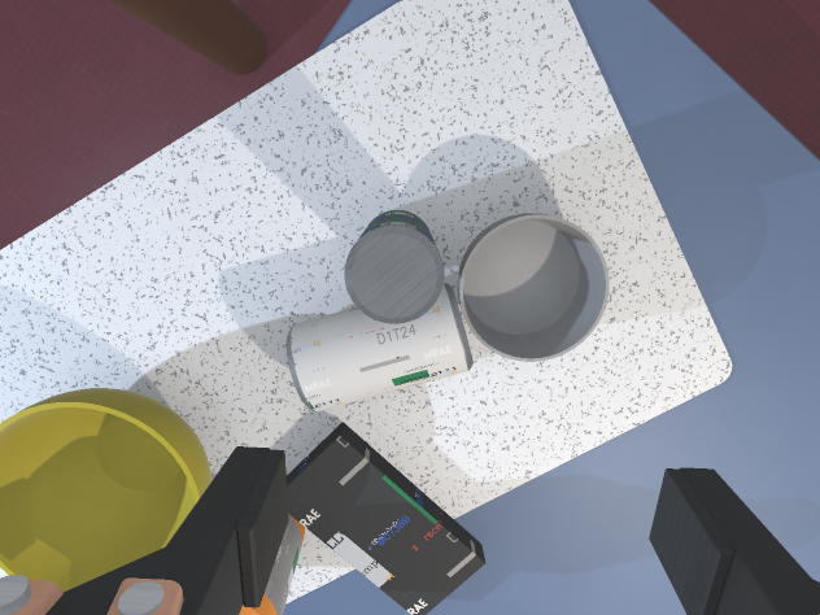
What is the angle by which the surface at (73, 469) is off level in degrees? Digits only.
45
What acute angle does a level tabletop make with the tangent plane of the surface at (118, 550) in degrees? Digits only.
64
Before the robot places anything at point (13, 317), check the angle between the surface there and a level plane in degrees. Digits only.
0
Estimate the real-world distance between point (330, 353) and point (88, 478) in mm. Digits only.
243
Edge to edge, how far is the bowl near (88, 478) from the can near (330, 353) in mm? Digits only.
82
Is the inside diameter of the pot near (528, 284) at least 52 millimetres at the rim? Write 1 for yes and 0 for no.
1
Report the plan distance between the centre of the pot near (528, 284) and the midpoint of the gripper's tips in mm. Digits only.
80
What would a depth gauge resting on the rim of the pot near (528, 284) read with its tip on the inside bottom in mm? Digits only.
45
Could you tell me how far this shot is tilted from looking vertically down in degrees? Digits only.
13
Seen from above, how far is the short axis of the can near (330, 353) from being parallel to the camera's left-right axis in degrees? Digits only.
76
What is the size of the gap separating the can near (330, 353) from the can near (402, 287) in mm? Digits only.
5
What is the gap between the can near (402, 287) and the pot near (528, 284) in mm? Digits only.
19
